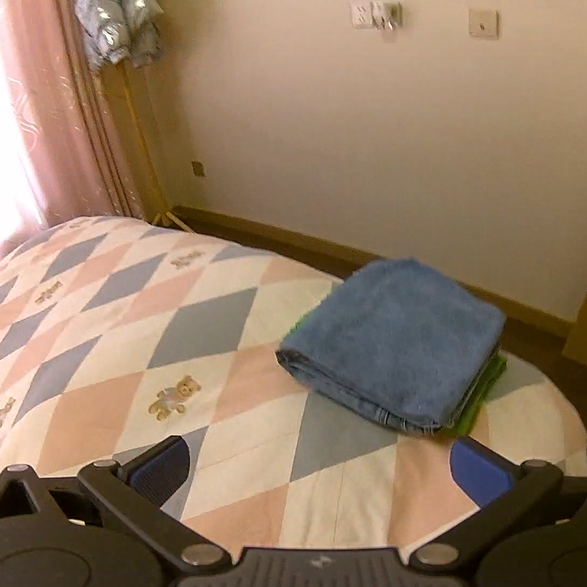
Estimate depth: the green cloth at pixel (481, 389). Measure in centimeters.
about 46.9cm
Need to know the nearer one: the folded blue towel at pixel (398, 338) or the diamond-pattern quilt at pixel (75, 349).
the folded blue towel
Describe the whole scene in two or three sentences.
A two-fingered gripper reaches over a bed covered in a pink, cream and grey-blue diamond pattern with small teddy bears. A folded blue cloth rests on the bed with green fabric showing beneath it. Behind the bed are a plain wall with outlets, a pink curtain and a wooden stand with a silvery garment hanging on it.
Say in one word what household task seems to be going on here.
Folding
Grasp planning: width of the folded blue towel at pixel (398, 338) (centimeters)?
about 25.1cm
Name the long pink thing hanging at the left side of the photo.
A curtain
